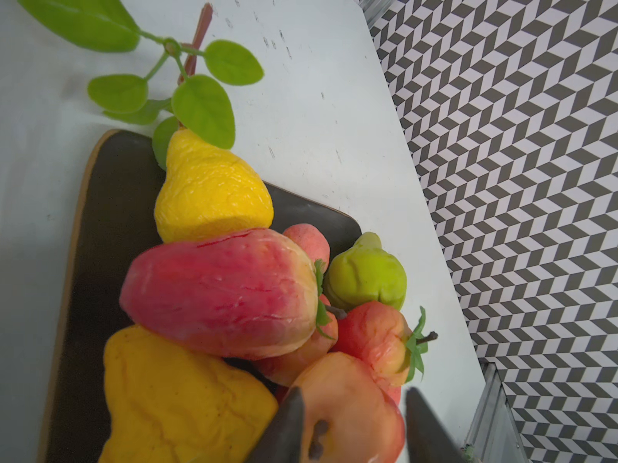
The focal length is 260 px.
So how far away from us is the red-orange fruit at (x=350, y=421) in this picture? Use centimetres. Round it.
10

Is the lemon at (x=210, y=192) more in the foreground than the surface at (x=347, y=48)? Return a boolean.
true

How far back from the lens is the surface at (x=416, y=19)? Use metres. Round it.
0.50

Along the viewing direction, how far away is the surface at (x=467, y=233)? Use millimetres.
470

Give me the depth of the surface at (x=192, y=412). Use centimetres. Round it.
10

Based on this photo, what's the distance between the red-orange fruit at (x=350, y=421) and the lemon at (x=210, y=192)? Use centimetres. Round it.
11

